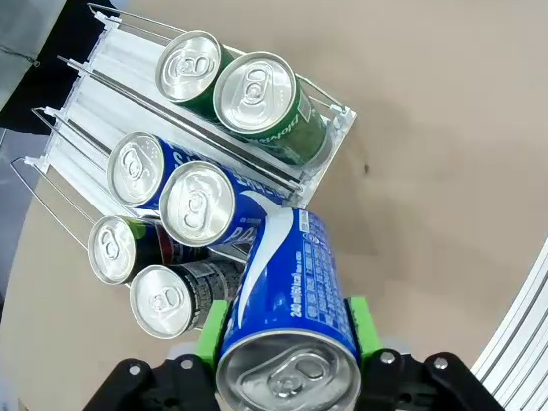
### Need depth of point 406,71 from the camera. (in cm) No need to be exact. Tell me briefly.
The camera sees point 406,71 at a depth of 32 centimetres.

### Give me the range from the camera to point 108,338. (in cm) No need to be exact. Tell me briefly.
Relative to the camera, point 108,338 sits at a depth of 40 centimetres.

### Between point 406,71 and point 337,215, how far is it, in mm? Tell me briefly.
The segment joining point 337,215 and point 406,71 has a length of 157 millimetres.

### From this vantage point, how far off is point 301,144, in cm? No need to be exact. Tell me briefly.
The camera is separated from point 301,144 by 25 centimetres.

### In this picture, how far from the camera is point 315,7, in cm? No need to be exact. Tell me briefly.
In camera coordinates, point 315,7 has a depth of 35 centimetres.

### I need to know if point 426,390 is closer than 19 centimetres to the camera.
Yep.

